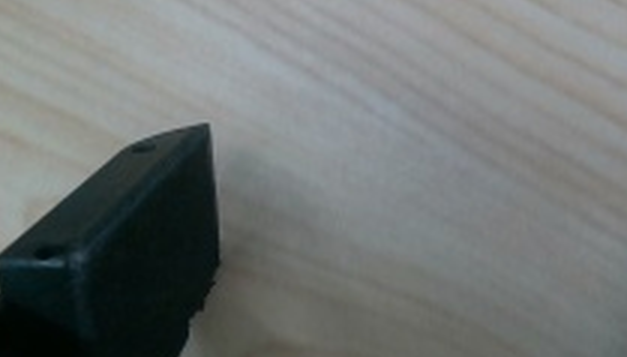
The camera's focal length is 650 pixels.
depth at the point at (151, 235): 3.0 inches
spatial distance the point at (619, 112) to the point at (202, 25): 3.1 inches
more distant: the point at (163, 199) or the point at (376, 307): the point at (376, 307)
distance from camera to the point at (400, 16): 4.8 inches
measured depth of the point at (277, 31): 4.9 inches
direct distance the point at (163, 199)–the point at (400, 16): 2.5 inches
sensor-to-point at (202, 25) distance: 5.0 inches
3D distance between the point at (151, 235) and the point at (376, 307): 1.5 inches
